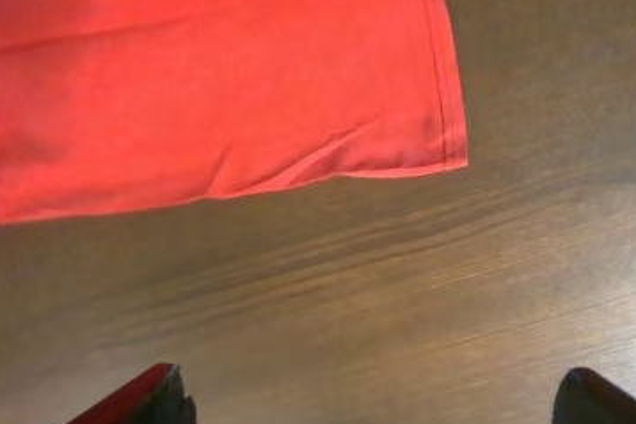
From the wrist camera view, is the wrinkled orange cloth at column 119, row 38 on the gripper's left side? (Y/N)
Y
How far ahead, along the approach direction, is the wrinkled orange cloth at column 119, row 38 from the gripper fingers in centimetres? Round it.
35
